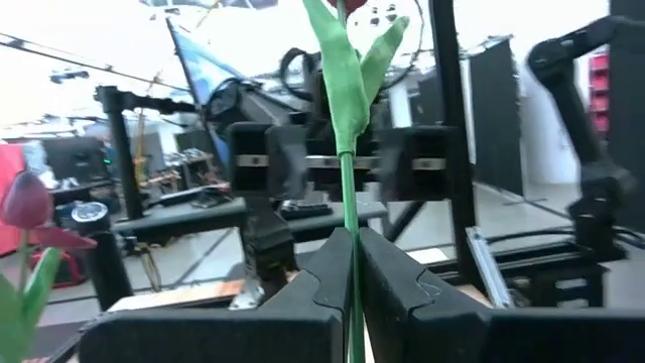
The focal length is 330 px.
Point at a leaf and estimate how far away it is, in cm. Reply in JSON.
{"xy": [341, 66], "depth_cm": 12.9}
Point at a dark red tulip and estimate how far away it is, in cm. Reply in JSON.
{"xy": [25, 205], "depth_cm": 25.4}
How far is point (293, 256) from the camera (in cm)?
60.2
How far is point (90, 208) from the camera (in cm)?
139.8
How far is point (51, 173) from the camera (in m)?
3.311
